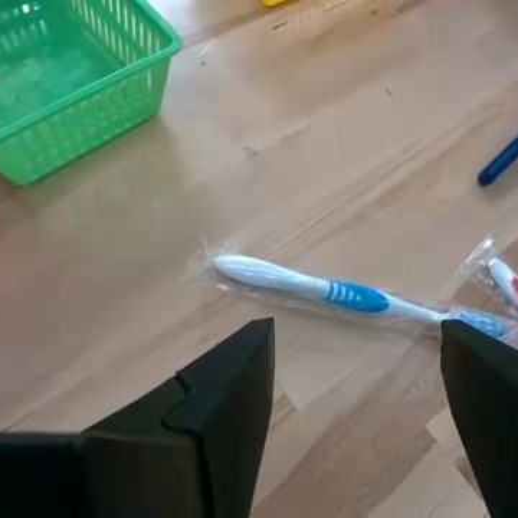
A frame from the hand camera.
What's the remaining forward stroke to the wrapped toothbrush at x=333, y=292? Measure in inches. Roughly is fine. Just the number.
5
